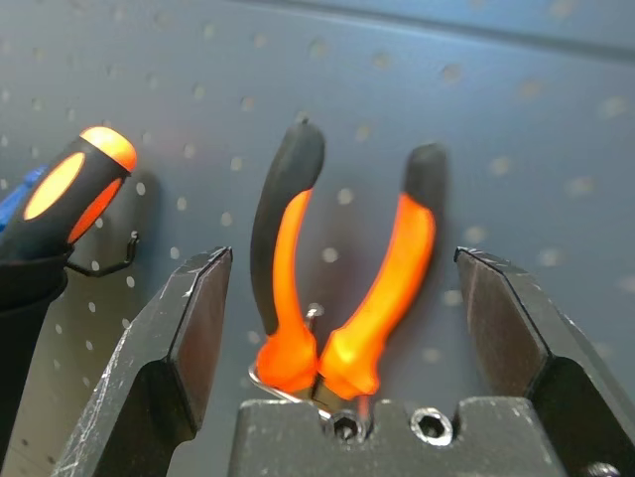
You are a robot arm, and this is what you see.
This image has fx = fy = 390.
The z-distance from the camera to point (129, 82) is 18 cm.
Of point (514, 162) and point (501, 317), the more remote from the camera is point (514, 162).
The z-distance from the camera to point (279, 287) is 12 cm.
